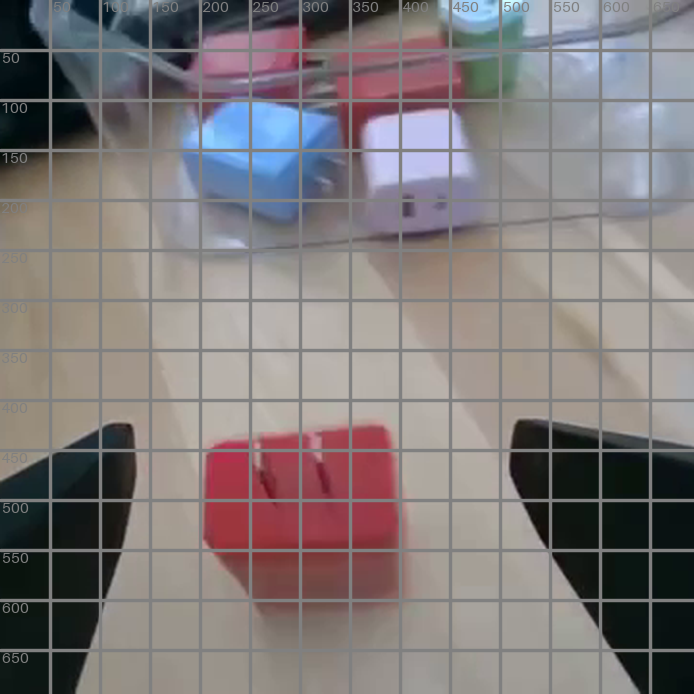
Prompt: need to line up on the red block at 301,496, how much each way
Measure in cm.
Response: left 0.4, down 2.7

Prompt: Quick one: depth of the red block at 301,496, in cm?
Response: 14.4

